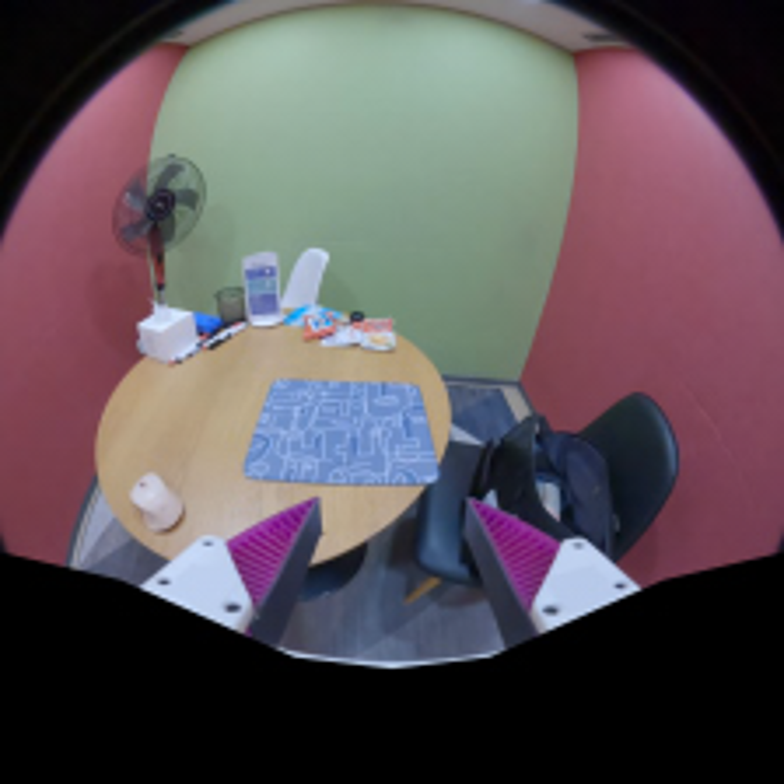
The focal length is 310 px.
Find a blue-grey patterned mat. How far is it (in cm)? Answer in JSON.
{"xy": [344, 432], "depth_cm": 51.2}
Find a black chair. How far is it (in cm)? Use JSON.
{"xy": [645, 460], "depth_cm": 50.8}
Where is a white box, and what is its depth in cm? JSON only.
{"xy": [166, 334], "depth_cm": 57.7}
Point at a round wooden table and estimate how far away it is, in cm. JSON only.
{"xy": [176, 439], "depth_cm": 44.1}
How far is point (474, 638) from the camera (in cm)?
76.4
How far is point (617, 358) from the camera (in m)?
1.032
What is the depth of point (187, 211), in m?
0.894
